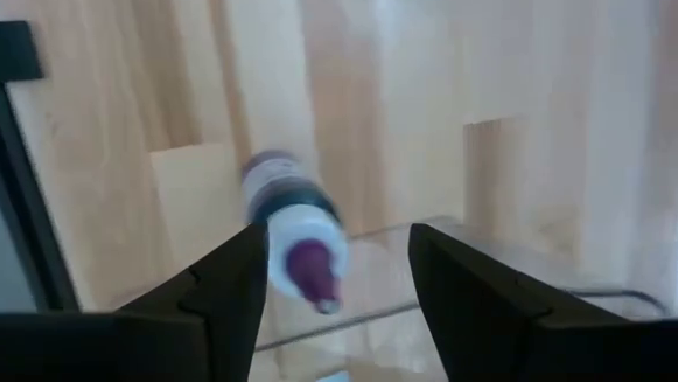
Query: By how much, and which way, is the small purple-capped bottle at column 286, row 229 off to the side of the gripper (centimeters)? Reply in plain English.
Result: The sideways correction needed to align the end effector with the small purple-capped bottle at column 286, row 229 is 1.6 cm left.
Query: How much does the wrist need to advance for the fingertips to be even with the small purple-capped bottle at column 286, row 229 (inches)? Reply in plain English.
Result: The small purple-capped bottle at column 286, row 229 lies ahead of the gripper tips, along the gripper axis, by 0.3 in.
